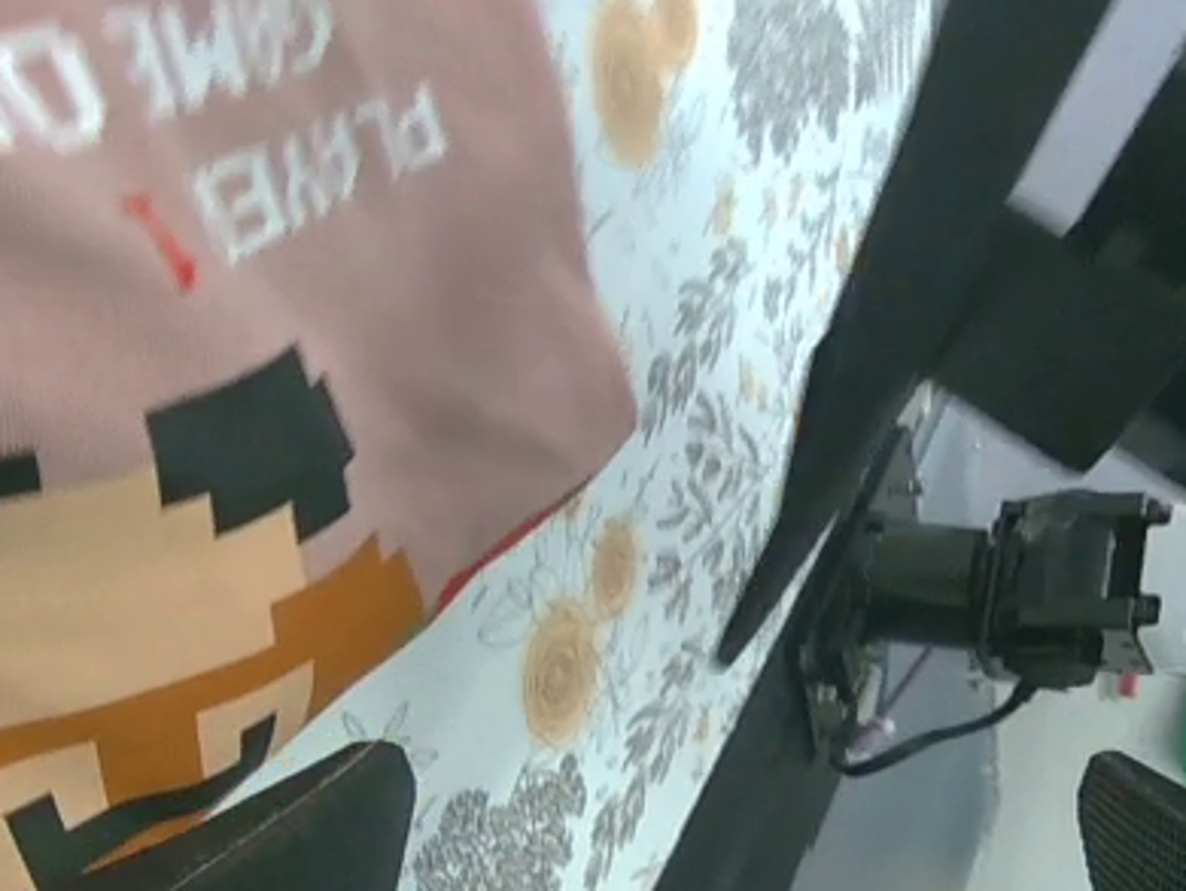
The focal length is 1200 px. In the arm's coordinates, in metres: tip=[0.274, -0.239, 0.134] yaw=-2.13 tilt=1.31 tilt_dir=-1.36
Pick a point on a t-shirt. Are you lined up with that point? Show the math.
T-shirt: at (205, 332)
Going straight down, the gripper lands at: (209, 713)
Error right in the image ≈ -0.002 m
Error up in the image ≈ 0.056 m
Image right, in the arm's axes = (cos(yaw), sin(yaw)) = (cos(-2.13), sin(-2.13)) = (-0.531, -0.848)
Image up, in the arm's axes = (-sin(yaw), cos(yaw)) = (0.848, -0.531)
Move = error right × image right + error up × image up = -0.002 × (-0.531, -0.848) + 0.056 × (0.848, -0.531) = (0.049, -0.028) m
New position = tip + move = (0.274, -0.239) + (0.049, -0.028) = (0.323, -0.267) m
Distance to move = √(0.049² + (-0.028)²) = 0.056 m
Lined up (within 0.02 m)? 0.056 ≥ 0.02, so no
